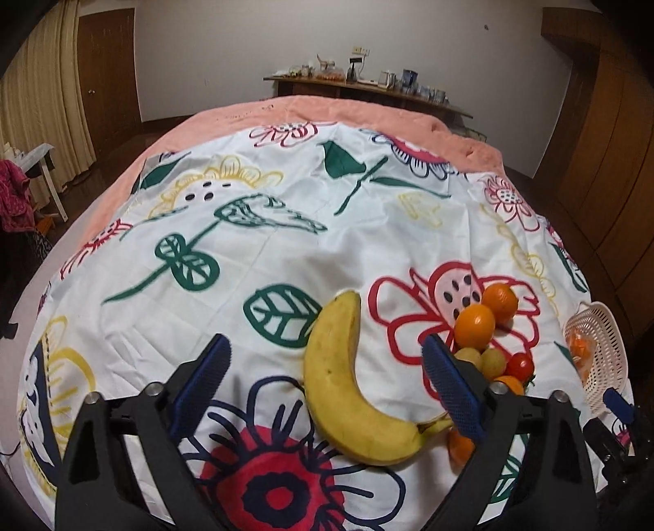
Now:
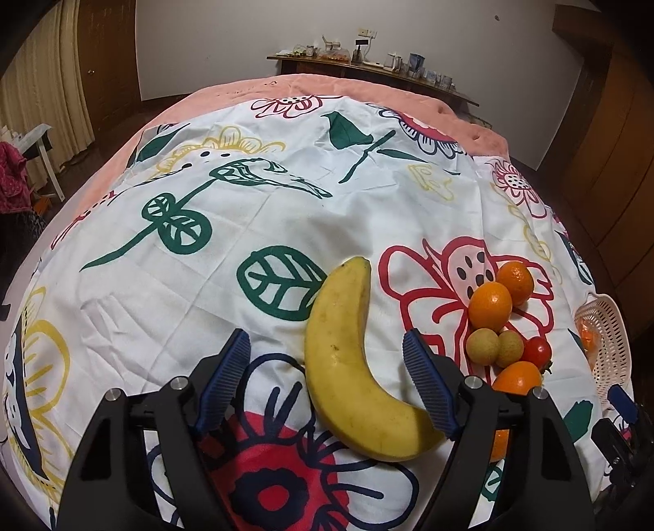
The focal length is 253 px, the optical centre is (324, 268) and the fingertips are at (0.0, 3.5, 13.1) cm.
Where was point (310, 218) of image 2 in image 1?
[306, 257]
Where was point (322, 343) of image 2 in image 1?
[317, 367]
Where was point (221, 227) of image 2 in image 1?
[228, 267]
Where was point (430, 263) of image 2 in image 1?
[416, 291]
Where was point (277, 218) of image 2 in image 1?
[277, 258]
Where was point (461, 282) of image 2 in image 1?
[447, 305]
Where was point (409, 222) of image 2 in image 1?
[397, 253]
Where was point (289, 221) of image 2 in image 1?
[288, 261]
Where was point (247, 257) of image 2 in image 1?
[252, 294]
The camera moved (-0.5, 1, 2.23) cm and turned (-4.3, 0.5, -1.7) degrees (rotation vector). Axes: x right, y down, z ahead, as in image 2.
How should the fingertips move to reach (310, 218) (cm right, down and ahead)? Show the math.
Same point in image 1: (306, 257)
Lens distortion: small
Without the rotation = (306, 257) rotated by (4.3, -0.5, 1.7) degrees = (304, 237)
Disparity in y = 237 - 218 = 19 px
Pixels from centre = 237 - 268 = -31 px
Depth = (focal length * move down - pixels from centre * move ahead) / disparity = (253 * 1 - (-31) * 2.23) / 19 = (253 - (-69.13)) / 19 = 322.13 / 19 = 17.0 cm
Right of the camera = (x - centre x) * depth / focal length = (310 - 324) * 17.0 / 253 = -0.9 cm
Down from the camera = (y - centre y) * depth / focal length = (218 - 268) * 17.0 / 253 = -3.4 cm
Offset = (right, down, depth) - fingertips = (-0.9, -3.4, 17.0) - (0.0, 3.5, 13.1) = (-0.9, -6.9, 3.9) cm
Between the fingers? no
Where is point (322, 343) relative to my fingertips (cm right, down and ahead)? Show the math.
Same point in image 1: (317, 367)
Lens distortion: too large to triangulate
Depth ~ 11.4 cm
Right of the camera = (x - centre x) * depth / focal length = (322 - 324) * 11.4 / 253 = -0.1 cm
Down from the camera = (y - centre y) * depth / focal length = (343 - 268) * 11.4 / 253 = 3.4 cm
Offset = (right, down, depth) - fingertips = (-0.1, 3.4, 11.4) - (0.0, 3.5, 13.1) = (-0.1, -0.1, -1.7) cm
Between the fingers? yes
